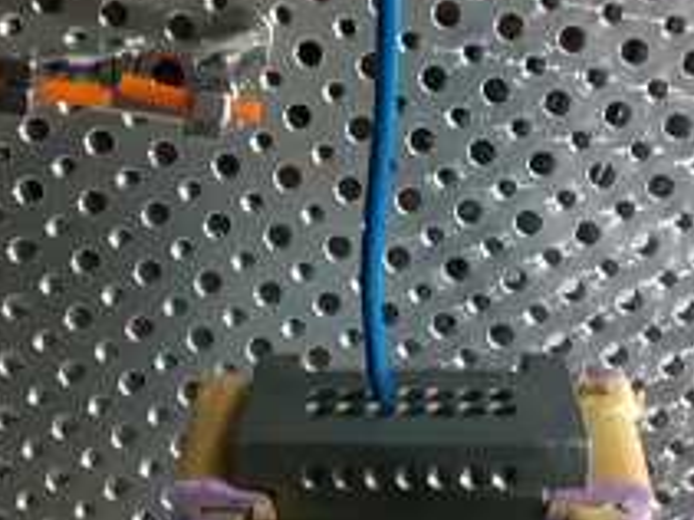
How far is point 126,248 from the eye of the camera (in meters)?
0.326

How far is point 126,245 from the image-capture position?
1.070 ft

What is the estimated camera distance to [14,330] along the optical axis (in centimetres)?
33.4

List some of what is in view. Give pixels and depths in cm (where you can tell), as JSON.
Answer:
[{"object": "blue cable", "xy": [383, 139]}, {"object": "grey connector", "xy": [409, 432], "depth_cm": 10.1}]

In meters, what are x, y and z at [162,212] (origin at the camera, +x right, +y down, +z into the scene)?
(-0.060, -0.016, 0.327)

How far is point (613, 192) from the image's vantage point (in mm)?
315

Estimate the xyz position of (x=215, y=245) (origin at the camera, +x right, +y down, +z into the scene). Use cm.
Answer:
(-4.3, -0.5, 32.5)

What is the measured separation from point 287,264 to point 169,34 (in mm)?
81

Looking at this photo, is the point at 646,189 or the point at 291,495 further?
the point at 646,189

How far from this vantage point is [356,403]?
0.106 metres

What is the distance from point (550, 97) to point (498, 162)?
0.091 ft

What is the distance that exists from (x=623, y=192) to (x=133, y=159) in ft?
0.514

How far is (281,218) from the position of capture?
0.321 m

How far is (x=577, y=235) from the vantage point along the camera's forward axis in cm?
32.4

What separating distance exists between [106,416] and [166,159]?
9.1 cm

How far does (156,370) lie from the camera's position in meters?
0.338

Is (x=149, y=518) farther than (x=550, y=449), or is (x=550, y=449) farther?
(x=149, y=518)
